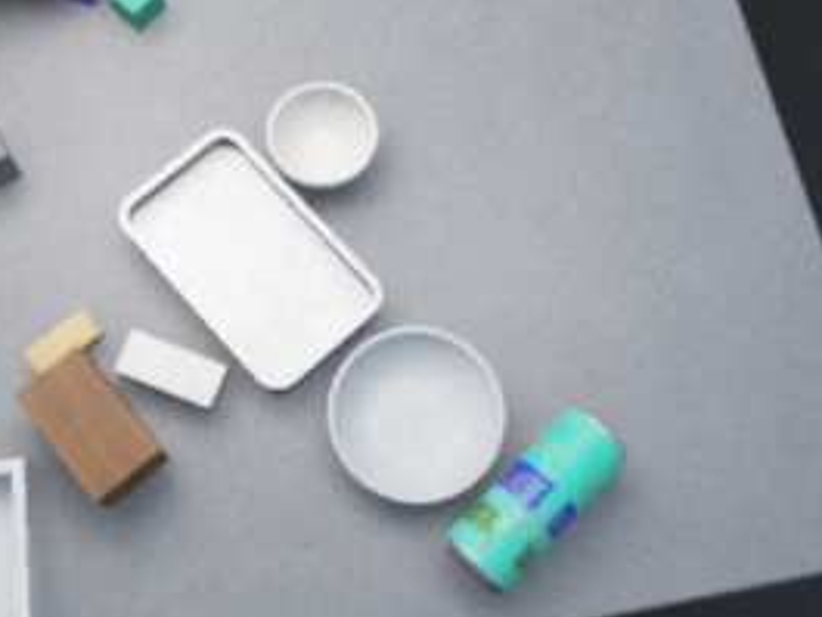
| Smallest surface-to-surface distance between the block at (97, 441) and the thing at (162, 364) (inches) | 0.3 inches |
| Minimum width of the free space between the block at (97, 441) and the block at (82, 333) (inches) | 0.3 inches |
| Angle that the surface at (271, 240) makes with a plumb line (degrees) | 90 degrees |
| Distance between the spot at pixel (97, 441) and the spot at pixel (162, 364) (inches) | 3.0 inches |
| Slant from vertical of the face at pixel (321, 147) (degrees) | 88 degrees |
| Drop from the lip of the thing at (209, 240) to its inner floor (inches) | 0.9 inches |
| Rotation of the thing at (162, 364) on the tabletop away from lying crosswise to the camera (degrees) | 21 degrees |
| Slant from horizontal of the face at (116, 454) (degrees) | 1 degree |
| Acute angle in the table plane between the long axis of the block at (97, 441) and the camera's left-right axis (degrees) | 48 degrees |
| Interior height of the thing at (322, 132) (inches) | 1.4 inches |
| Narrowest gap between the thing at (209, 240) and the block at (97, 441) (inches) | 3.2 inches |
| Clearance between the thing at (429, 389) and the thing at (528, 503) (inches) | 0.4 inches |
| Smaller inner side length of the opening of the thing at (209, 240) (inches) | 4.1 inches |
